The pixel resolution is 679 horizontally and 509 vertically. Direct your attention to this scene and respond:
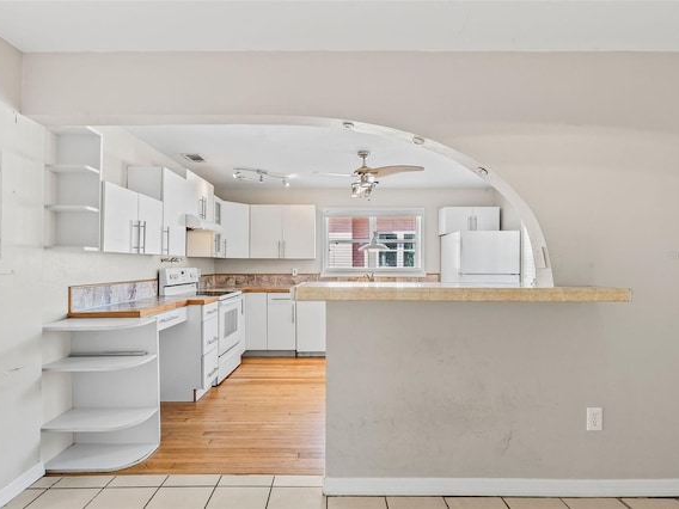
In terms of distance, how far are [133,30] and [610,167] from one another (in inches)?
98.8

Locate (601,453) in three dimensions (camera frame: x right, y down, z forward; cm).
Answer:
(138, 105, 242)

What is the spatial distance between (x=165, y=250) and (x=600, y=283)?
11.1 feet

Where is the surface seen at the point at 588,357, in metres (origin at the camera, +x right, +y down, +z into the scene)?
(1.32, 0.55, 2.44)

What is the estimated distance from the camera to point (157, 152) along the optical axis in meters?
4.38

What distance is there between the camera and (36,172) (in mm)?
2520

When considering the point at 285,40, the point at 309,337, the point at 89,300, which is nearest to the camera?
the point at 285,40

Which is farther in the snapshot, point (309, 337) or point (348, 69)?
point (309, 337)

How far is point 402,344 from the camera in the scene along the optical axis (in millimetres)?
2454

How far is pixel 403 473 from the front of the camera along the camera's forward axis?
242 centimetres

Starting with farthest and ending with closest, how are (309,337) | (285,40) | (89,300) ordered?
1. (309,337)
2. (89,300)
3. (285,40)

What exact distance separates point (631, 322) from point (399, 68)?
1812mm

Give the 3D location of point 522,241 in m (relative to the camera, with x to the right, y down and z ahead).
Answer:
(2.20, -0.15, 5.52)

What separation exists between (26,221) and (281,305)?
11.8 feet

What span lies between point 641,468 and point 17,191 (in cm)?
360

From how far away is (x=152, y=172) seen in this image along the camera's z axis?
3.85 meters

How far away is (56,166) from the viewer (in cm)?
264

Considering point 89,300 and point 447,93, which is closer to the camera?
point 447,93

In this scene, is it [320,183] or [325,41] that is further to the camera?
[320,183]

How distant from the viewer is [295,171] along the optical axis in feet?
17.6

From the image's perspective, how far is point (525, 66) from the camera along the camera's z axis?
241 centimetres

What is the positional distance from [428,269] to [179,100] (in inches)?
190

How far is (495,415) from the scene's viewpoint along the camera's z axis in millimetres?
2433
